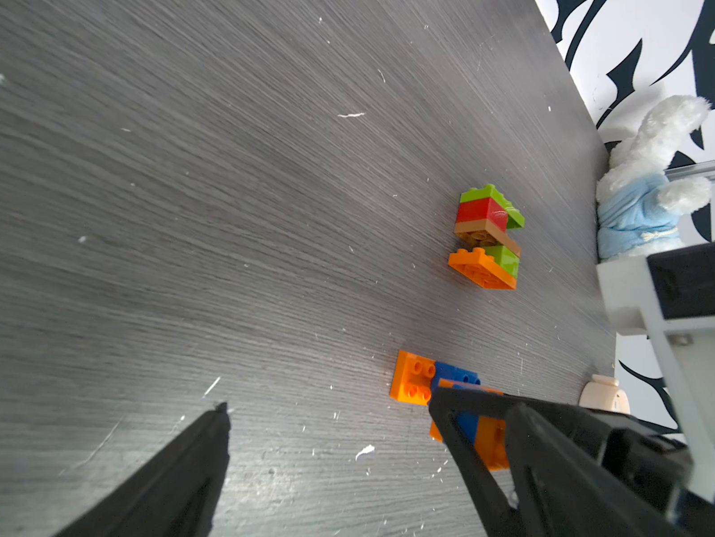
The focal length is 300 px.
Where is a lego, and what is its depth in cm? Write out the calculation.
Pixel: (481, 233)
Endpoints: (454, 227), (512, 239)
Size in pixels = √((512 - 454)² + (239 - 227)²) = 59 px
True size ≈ 5.3 cm
Distance = focal length · true size / size in pixels = 300 · 5.3 / 59 = 26.9 cm
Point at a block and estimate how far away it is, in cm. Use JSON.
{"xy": [478, 265], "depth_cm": 25.2}
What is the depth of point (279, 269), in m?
0.170
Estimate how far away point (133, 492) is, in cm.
6.2
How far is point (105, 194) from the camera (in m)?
0.125
